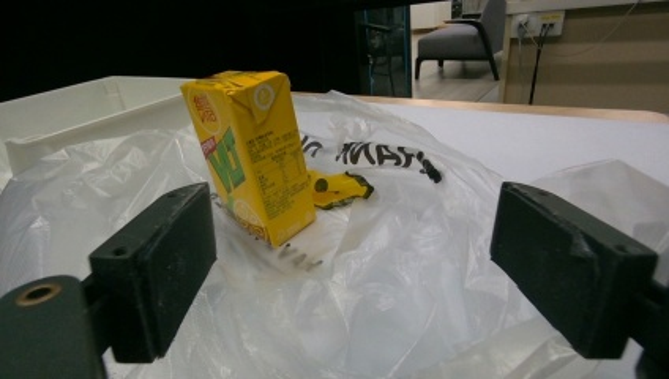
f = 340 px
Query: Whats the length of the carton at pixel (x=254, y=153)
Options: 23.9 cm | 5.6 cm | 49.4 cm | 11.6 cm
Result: 11.6 cm
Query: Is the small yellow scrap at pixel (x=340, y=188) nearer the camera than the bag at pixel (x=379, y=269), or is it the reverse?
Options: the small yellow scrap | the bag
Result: the bag
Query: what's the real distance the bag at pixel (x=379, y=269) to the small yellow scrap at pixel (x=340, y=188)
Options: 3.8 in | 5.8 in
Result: 3.8 in
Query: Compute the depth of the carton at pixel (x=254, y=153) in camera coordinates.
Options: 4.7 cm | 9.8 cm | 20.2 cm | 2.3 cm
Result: 20.2 cm
